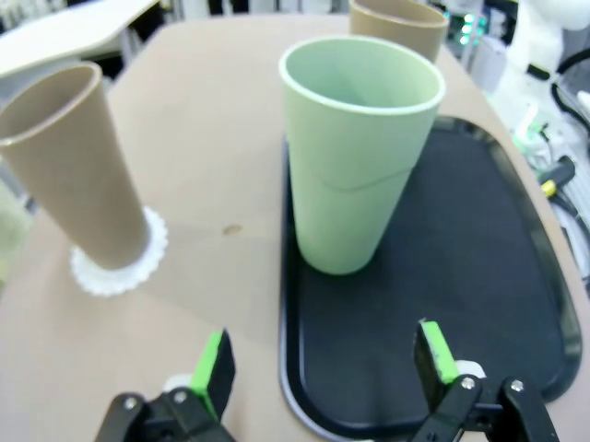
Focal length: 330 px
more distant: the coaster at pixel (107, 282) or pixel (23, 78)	pixel (23, 78)
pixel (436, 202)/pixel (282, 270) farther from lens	pixel (436, 202)
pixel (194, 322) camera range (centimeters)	24.1
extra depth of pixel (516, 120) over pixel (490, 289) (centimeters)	32.6
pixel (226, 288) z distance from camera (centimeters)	25.9
